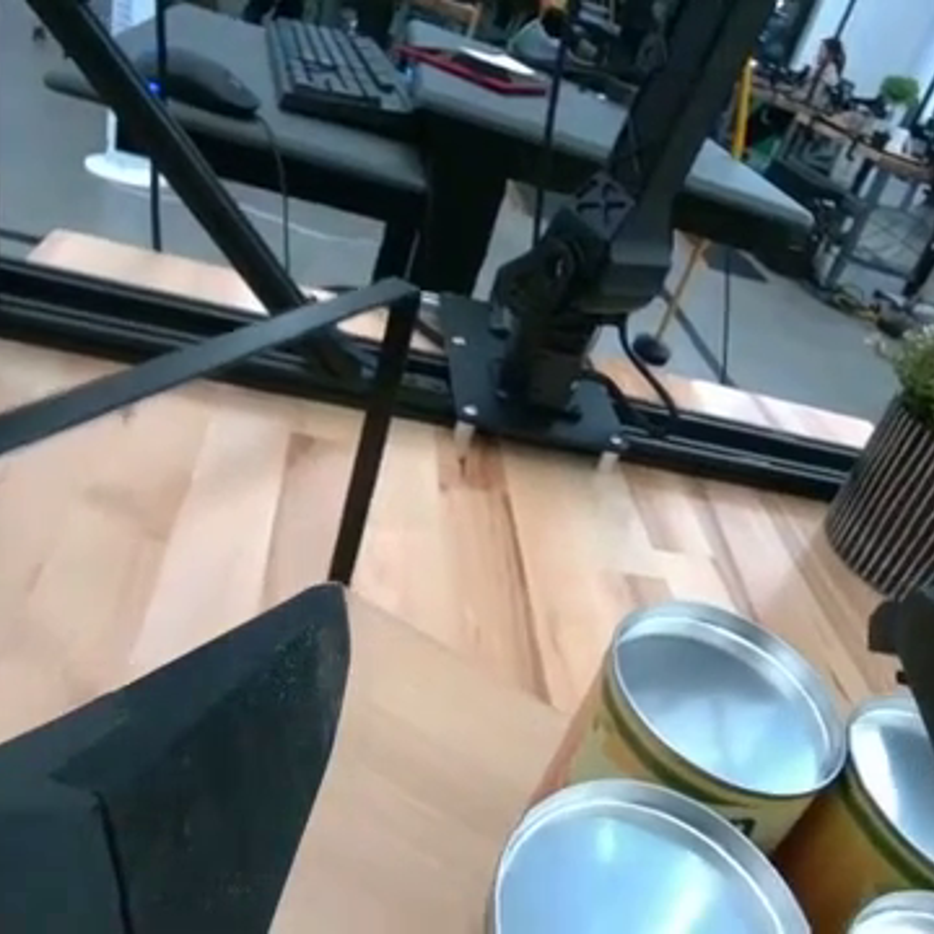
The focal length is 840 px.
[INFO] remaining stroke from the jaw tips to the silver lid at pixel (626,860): 37 millimeters
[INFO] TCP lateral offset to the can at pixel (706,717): 27 millimeters to the right
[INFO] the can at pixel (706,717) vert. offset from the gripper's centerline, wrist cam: 79 millimeters down
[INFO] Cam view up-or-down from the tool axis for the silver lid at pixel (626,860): down
